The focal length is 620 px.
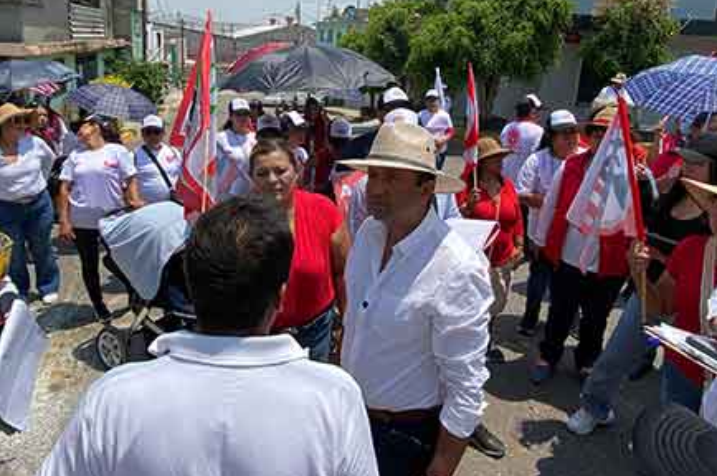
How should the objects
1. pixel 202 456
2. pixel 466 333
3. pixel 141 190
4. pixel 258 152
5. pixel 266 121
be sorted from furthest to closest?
pixel 266 121, pixel 141 190, pixel 258 152, pixel 466 333, pixel 202 456

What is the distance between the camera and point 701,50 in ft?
72.6

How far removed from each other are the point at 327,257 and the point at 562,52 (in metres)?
20.3

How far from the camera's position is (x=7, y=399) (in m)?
2.21

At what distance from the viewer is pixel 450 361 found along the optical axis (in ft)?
6.90

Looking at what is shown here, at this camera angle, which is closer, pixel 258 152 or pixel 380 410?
pixel 380 410

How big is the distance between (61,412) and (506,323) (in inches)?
151

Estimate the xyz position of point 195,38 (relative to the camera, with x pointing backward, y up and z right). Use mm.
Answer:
(-74822, 24278, -19862)

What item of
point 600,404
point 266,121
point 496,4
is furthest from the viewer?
point 496,4

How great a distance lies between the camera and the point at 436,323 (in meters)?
2.10

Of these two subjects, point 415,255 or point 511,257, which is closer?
point 415,255

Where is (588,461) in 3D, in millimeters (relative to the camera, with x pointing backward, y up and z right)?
(-3876, -1376, 1414)

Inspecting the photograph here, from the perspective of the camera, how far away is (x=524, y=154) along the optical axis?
25.2 ft

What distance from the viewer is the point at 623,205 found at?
3.58 metres

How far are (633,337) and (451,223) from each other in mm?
1507

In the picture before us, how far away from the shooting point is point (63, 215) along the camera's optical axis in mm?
5505

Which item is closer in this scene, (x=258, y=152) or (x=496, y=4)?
(x=258, y=152)

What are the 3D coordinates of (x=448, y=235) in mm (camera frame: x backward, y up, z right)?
(-2158, 9, 310)

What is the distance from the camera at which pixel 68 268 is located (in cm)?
705

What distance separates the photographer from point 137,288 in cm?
394

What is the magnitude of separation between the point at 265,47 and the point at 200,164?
5.12 m

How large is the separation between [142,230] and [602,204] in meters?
2.80

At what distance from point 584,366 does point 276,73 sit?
4.58 m
